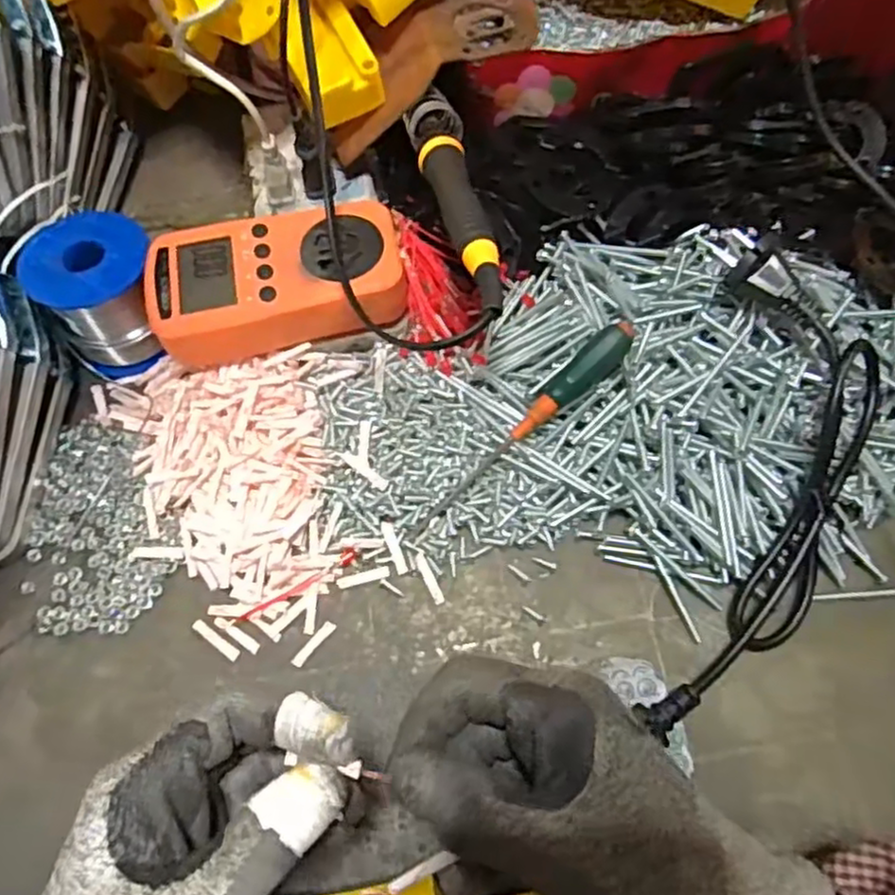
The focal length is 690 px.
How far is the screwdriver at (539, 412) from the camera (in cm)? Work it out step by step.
Opposite edges: (419, 534), (629, 324)
True span across the view: about 15.1 cm
Apparent span = sqrt((629 - 419)^2 + (534 - 324)^2) = 297 px
Depth = focal length * true span / apparent span = 690 * 15.1 / 297 = 35.1 cm
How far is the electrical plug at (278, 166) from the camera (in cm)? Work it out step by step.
Opposite edges: (267, 130), (284, 207)
True span across the view: about 4.5 cm
Apparent span = sqrt((284 - 267)^2 + (207 - 130)^2) = 79 px
Depth = focal length * true span / apparent span = 690 * 4.5 / 79 = 39.3 cm
